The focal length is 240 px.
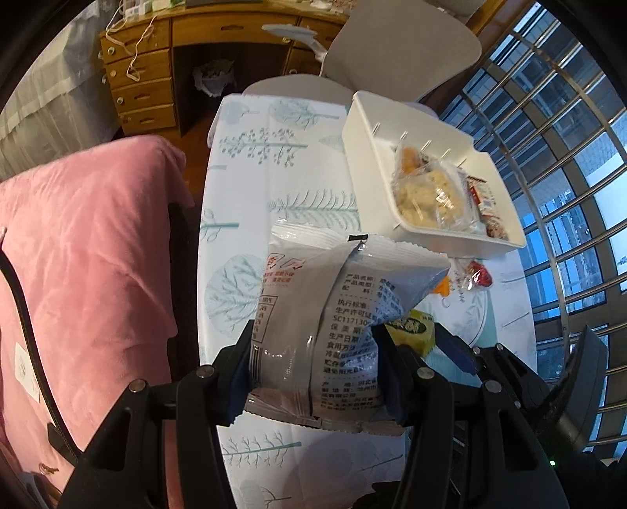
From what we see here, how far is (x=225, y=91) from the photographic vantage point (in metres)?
1.05

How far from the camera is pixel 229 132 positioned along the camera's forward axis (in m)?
0.30

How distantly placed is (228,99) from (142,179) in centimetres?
23.1

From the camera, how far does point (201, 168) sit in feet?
3.15

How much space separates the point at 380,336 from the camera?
8.6 centimetres

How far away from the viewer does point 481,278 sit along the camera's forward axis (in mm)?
305

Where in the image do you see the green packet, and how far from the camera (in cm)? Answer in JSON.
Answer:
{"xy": [412, 331], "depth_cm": 16.3}

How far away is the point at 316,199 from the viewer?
0.30 meters

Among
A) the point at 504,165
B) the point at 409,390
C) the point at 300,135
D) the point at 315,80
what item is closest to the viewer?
the point at 409,390

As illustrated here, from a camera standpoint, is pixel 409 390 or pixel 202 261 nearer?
pixel 409 390

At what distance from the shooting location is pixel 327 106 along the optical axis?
1.262 feet

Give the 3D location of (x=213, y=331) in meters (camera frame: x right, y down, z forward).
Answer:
(-0.097, 0.065, 0.218)

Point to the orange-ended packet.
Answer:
(443, 286)

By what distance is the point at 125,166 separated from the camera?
34.9 centimetres

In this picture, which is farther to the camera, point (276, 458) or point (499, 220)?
point (499, 220)

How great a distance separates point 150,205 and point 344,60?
797 millimetres

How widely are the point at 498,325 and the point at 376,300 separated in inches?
16.24

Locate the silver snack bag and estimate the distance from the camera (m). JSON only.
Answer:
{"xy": [329, 325], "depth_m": 0.075}

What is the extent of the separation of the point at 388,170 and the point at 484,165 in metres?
0.23

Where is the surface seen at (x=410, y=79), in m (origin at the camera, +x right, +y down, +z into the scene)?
(0.304, -0.571, 0.530)
